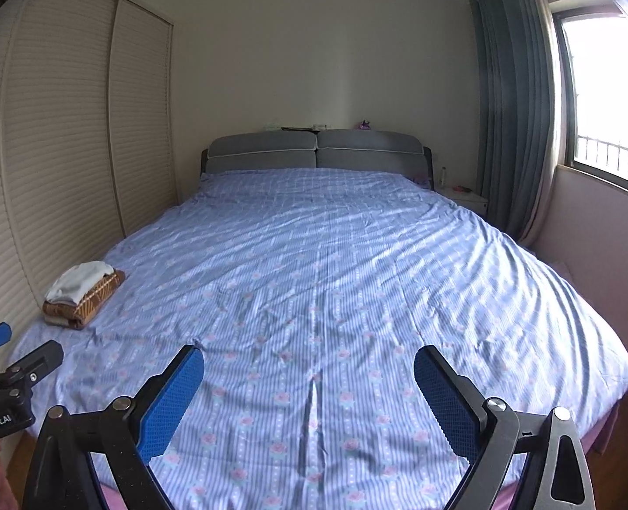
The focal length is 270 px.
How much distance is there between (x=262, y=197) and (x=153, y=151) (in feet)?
4.26

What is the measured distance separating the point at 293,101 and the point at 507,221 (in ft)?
6.73

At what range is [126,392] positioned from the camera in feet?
1.13

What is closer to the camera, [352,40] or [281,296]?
[281,296]

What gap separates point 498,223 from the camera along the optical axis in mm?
1860

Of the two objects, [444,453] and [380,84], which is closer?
[444,453]

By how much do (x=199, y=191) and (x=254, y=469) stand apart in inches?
71.77

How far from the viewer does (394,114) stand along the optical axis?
2093 mm

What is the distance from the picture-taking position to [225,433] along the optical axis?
1.035ft

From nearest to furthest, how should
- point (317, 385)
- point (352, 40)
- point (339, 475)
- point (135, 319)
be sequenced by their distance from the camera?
point (339, 475)
point (317, 385)
point (135, 319)
point (352, 40)

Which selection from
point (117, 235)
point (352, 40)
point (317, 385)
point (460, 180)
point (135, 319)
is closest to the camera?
point (317, 385)

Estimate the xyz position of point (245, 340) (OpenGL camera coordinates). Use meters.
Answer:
(-0.131, -0.162, -0.488)

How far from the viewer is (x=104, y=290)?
575 mm

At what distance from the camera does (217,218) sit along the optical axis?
116.0cm

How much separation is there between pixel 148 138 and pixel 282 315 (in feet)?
6.93

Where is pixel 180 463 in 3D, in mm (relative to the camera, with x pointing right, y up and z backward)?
(-187, -291, -259)

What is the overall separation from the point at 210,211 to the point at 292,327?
0.97 meters

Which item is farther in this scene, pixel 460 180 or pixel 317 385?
pixel 460 180

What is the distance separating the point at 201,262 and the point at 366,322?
0.51 m

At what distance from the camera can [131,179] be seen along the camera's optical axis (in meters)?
1.64

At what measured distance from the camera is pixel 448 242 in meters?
0.88

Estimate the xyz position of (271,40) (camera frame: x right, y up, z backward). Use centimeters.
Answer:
(-36.4, 193.2, -183.1)

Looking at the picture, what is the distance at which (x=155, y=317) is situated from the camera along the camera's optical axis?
1.724ft
